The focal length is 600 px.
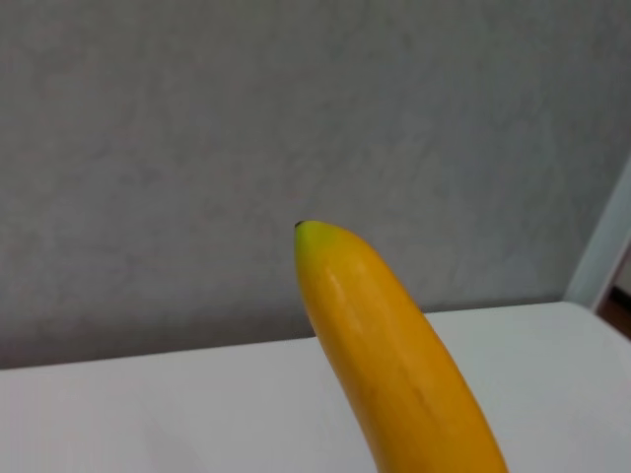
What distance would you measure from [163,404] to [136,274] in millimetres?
124

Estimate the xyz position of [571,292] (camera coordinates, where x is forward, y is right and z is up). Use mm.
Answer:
(805, 348, -71)

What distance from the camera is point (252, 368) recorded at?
1.912 ft

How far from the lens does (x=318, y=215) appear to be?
1.976 ft

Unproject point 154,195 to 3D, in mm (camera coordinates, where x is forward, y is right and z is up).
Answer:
(529, -136, 38)

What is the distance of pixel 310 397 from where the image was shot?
56.1 cm

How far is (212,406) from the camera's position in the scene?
52.8cm

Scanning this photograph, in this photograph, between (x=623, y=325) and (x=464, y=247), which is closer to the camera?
(x=464, y=247)

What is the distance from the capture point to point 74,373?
53.1 cm

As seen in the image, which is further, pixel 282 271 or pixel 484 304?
pixel 484 304

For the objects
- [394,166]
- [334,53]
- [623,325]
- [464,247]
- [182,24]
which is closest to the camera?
[182,24]

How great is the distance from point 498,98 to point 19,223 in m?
0.45

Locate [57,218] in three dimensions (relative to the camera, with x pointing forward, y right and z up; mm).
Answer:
(508, -211, 18)

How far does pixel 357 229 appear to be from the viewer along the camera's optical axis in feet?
2.06

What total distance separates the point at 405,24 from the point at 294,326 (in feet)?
1.11

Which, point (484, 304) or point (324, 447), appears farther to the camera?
point (484, 304)

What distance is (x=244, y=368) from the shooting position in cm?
58.0

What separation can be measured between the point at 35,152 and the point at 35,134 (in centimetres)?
1.5

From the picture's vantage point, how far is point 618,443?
1.881 ft

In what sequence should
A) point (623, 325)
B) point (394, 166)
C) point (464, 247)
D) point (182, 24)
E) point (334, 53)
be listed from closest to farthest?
point (182, 24) < point (334, 53) < point (394, 166) < point (464, 247) < point (623, 325)

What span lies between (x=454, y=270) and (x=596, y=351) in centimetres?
19.8

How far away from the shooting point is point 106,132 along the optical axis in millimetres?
484

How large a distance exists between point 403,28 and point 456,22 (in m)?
0.05
